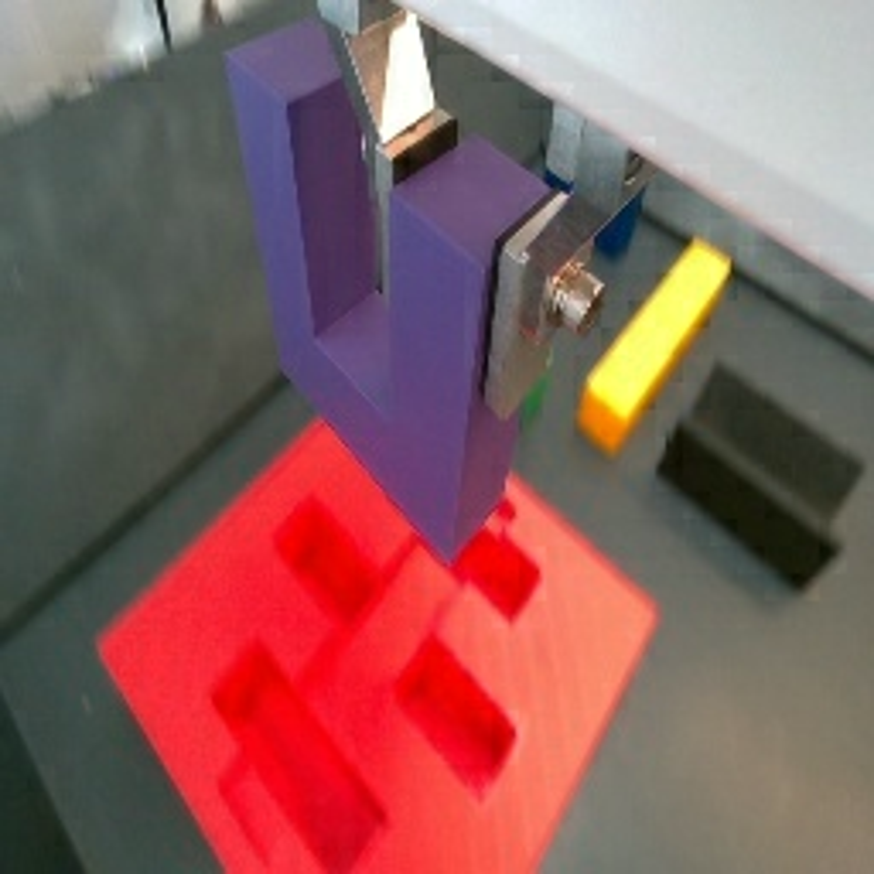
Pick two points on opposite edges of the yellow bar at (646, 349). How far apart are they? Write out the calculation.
Physical span ≈ 20.0 cm
Edges: (589, 435), (712, 251)
Span in the image = √((712 − 589)² + (435 − 251)²) = 221 px
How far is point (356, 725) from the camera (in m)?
0.289
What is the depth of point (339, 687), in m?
0.298
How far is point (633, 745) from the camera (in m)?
0.332
